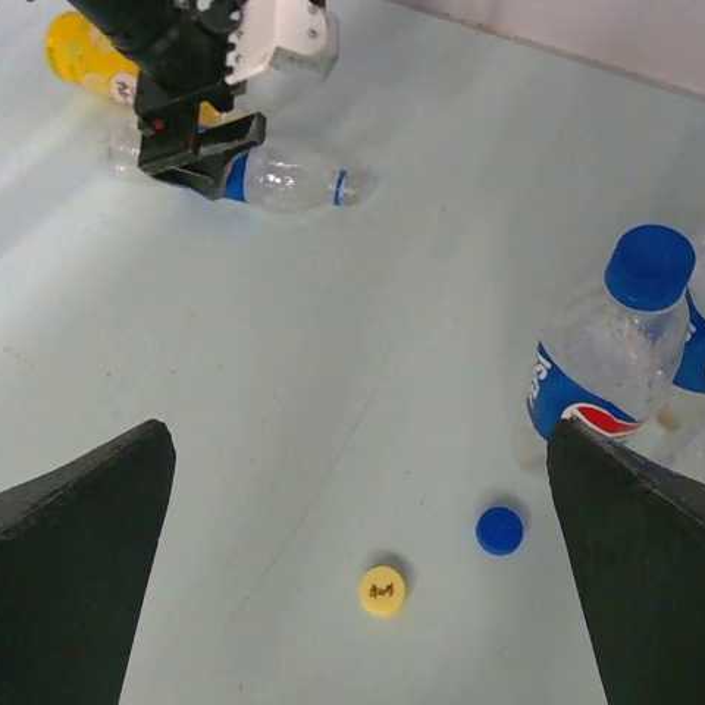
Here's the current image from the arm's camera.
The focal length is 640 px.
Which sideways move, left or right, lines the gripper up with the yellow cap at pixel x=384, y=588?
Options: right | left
right
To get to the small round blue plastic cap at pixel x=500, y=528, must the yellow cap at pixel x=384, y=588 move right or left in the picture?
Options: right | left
right
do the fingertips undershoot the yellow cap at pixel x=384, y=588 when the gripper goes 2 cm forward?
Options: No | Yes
Yes
